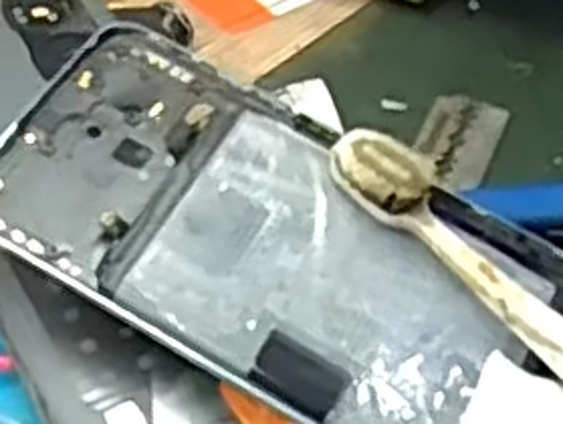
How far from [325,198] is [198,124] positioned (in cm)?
3.9

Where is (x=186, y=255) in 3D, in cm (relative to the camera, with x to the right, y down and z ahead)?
(-2.2, 1.0, 29.4)

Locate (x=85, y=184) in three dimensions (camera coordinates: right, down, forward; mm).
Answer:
(-49, -7, 308)

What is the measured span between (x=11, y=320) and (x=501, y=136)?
0.160m

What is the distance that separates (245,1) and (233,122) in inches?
4.26

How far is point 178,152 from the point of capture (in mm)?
318

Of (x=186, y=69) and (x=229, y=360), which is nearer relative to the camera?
(x=229, y=360)

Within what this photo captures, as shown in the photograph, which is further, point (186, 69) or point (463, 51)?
point (463, 51)

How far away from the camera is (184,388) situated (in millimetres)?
295

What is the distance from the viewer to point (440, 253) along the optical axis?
0.998 feet

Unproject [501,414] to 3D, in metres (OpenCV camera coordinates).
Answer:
(0.049, 0.045, 0.285)

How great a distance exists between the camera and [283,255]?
0.986 ft

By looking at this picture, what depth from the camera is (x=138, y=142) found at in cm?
31.8

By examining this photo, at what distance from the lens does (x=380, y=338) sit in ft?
0.966

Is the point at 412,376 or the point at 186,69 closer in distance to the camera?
the point at 412,376

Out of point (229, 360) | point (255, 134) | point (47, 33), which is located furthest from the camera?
point (47, 33)

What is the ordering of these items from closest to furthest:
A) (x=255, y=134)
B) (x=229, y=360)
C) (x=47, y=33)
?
(x=229, y=360) → (x=255, y=134) → (x=47, y=33)

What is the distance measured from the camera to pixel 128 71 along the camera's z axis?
328mm

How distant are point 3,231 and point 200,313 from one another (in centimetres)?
5.2

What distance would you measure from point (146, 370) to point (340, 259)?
54mm

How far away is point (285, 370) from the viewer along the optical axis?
0.287 meters

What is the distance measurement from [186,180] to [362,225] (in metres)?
0.045

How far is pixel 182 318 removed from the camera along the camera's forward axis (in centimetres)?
28.7
